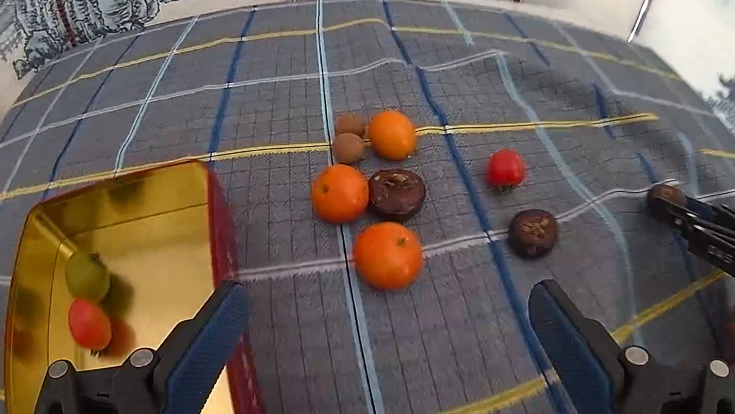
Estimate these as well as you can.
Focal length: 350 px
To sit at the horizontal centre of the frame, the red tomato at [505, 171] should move left.
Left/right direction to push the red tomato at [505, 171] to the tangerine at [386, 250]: left.
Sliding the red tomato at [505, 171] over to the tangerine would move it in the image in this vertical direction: down.
